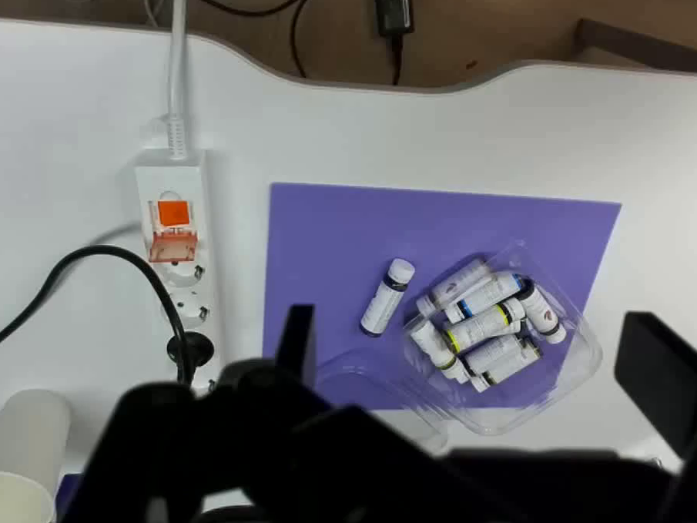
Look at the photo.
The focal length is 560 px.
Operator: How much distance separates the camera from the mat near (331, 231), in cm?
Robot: 49.8 centimeters.
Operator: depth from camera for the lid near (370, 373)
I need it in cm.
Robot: 58.7 centimeters from the camera.
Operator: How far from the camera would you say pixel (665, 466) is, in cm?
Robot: Its depth is about 73.7 centimeters.
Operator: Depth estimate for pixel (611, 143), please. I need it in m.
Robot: Its depth is about 0.490 meters.
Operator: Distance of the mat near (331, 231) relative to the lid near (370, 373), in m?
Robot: I'd say 0.173 meters.
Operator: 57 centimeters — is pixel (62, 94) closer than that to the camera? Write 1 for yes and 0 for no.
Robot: 1
